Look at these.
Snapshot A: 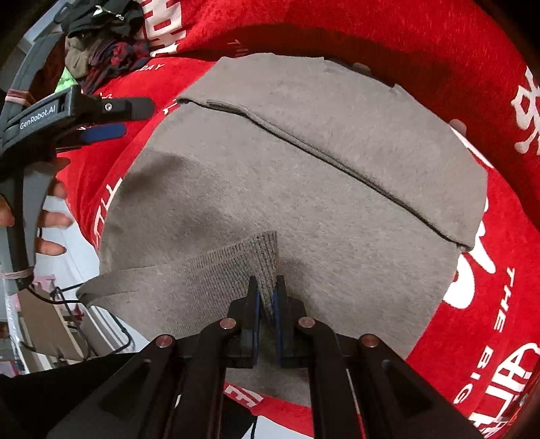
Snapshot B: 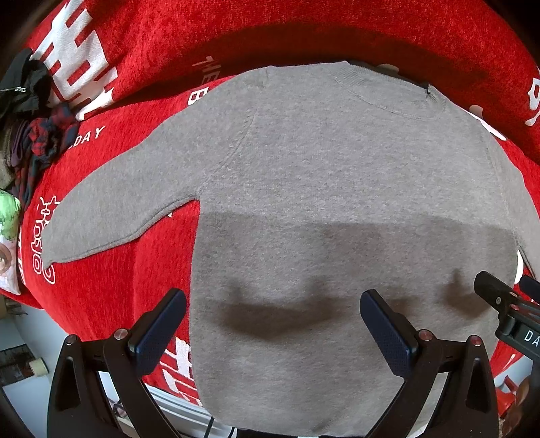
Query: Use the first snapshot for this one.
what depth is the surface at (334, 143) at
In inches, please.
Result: 8.5 in
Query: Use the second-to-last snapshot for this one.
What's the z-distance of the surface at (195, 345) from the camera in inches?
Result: 2.7 in
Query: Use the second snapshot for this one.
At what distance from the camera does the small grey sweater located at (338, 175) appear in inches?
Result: 7.2 in
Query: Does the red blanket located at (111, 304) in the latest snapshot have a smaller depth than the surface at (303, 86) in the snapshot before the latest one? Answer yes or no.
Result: Yes
